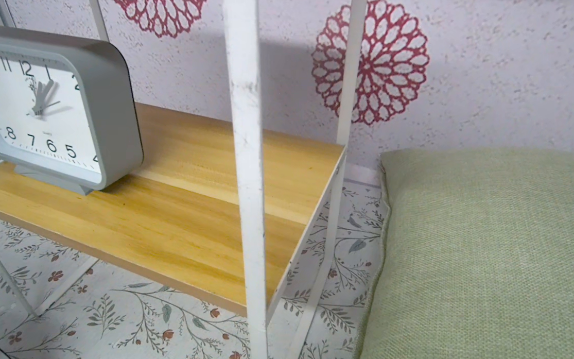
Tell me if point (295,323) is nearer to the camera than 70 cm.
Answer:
yes
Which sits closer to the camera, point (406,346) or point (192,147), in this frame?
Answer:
point (406,346)
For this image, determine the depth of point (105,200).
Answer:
about 27.5 cm
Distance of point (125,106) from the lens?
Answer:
about 26.1 cm
